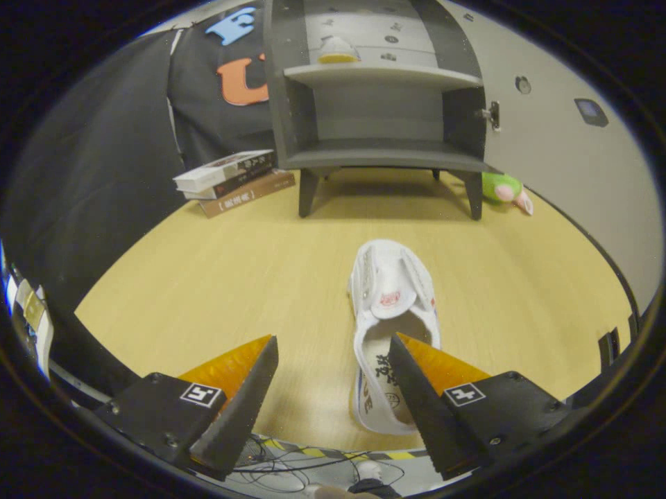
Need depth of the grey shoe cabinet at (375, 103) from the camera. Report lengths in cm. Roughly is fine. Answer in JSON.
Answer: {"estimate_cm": 47}
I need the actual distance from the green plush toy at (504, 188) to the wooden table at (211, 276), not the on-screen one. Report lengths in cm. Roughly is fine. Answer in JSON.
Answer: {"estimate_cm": 62}
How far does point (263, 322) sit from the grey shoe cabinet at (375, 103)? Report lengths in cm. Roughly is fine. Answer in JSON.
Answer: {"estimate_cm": 62}
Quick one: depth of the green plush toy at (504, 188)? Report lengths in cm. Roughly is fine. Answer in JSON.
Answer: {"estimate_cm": 40}
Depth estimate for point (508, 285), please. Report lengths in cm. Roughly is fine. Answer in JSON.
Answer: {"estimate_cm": 24}
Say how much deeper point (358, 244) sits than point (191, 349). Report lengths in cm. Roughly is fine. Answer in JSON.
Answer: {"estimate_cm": 16}
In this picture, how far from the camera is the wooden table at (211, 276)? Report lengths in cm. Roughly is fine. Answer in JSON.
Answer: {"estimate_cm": 31}
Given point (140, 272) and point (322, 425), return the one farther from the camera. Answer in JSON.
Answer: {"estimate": "point (140, 272)"}
